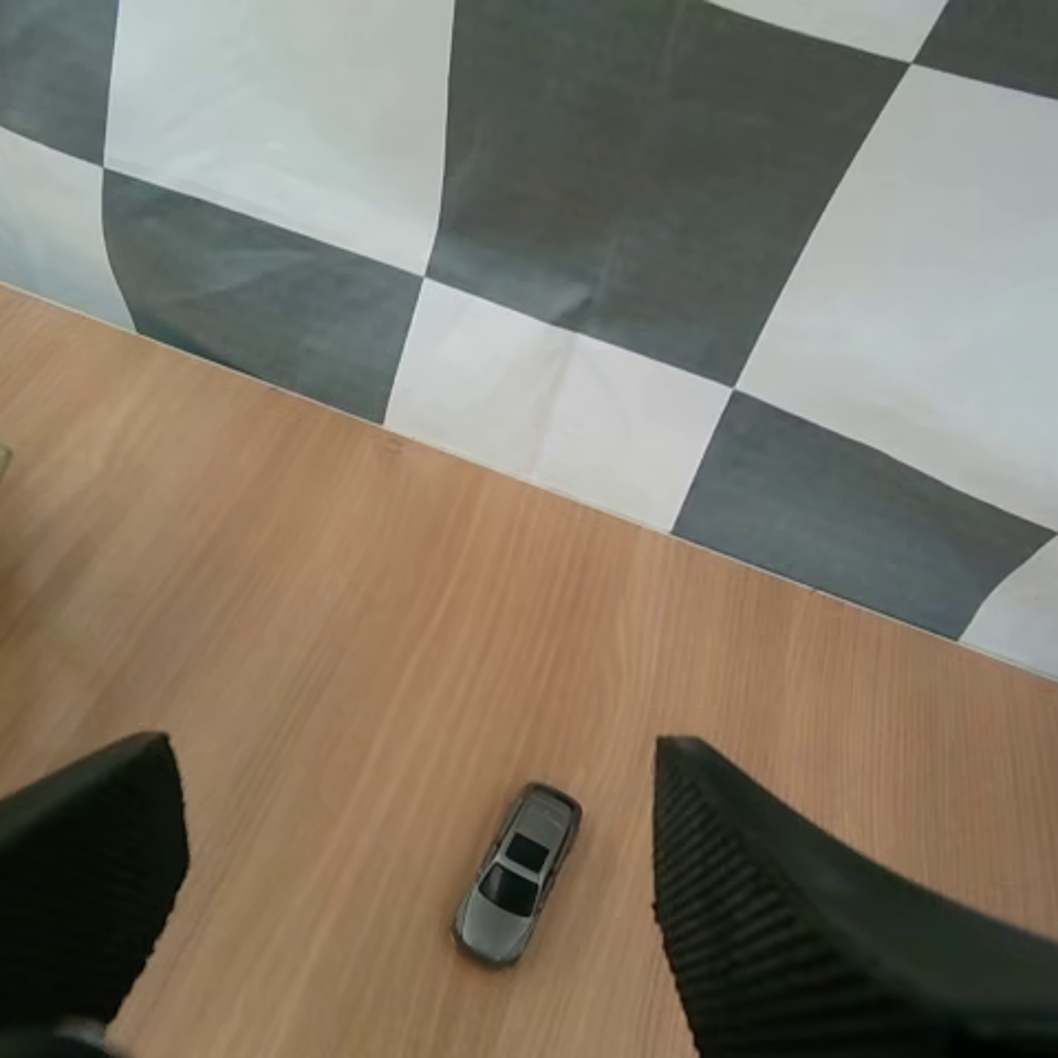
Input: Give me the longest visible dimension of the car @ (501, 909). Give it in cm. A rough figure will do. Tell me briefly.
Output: The length of the car @ (501, 909) is about 6 centimetres.
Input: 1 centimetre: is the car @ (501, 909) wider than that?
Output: Yes
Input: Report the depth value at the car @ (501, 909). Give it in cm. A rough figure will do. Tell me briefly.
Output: The car @ (501, 909) appears at a camera distance of 29 centimetres.
